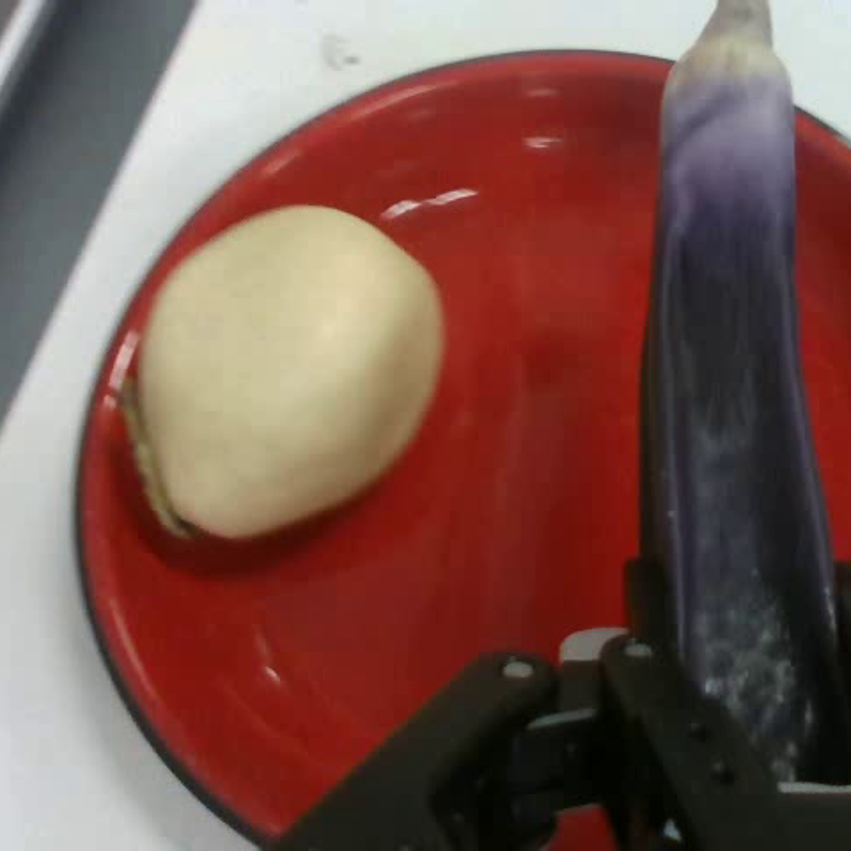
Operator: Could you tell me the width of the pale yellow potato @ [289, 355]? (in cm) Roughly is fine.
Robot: about 8 cm
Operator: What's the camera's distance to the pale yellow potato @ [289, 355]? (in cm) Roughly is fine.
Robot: about 26 cm
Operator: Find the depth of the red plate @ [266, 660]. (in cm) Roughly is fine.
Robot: about 29 cm
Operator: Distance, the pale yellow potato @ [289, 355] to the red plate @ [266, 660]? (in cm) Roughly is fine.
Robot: about 9 cm
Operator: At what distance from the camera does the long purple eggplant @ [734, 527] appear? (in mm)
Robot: about 166 mm
